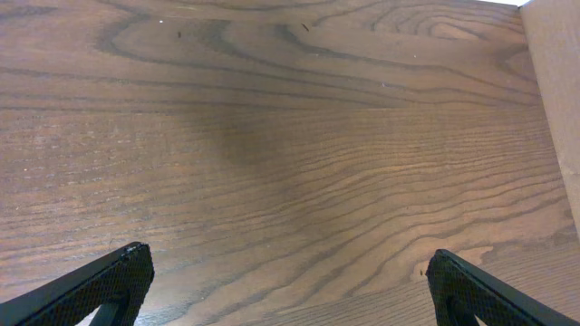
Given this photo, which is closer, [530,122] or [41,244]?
[41,244]

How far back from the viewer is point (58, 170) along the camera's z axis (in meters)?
0.23

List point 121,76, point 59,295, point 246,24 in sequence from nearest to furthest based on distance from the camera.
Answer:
point 59,295, point 121,76, point 246,24

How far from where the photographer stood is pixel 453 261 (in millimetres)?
83

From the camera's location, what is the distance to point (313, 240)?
28.4 centimetres

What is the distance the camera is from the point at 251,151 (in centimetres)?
28.1

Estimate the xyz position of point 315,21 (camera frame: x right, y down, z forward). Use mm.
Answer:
(32, -158, 329)

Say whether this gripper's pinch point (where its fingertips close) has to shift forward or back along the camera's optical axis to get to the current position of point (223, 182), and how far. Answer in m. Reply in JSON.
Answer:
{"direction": "forward", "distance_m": 0.174}

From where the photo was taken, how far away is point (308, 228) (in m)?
0.28

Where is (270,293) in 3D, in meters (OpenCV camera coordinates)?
(-0.015, 0.119, 0.263)

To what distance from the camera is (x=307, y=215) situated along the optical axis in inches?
11.28

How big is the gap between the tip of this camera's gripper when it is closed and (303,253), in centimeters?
19.2

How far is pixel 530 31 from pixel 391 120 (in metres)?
0.30

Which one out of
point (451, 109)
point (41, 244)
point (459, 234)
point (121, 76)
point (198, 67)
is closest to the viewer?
point (41, 244)

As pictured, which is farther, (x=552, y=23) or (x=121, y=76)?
(x=552, y=23)

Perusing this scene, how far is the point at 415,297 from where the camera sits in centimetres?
30.6

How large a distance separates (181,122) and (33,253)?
0.15 metres

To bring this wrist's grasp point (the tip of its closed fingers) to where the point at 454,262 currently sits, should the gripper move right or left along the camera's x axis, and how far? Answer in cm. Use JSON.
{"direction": "right", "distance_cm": 4.7}

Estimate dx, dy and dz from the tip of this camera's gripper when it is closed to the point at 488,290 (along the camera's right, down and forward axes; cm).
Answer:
(4.8, -0.4, -2.6)

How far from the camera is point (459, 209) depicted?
34.4 cm

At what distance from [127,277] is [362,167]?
0.26m

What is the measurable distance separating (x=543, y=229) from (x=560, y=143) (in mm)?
128

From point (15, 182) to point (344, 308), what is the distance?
0.30 metres

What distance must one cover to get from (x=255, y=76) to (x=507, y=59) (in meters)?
0.37

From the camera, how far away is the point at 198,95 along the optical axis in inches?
10.83

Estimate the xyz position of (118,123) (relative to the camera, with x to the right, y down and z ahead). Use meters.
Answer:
(-0.145, -0.033, 0.251)

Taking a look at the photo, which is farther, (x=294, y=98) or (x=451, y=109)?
(x=451, y=109)
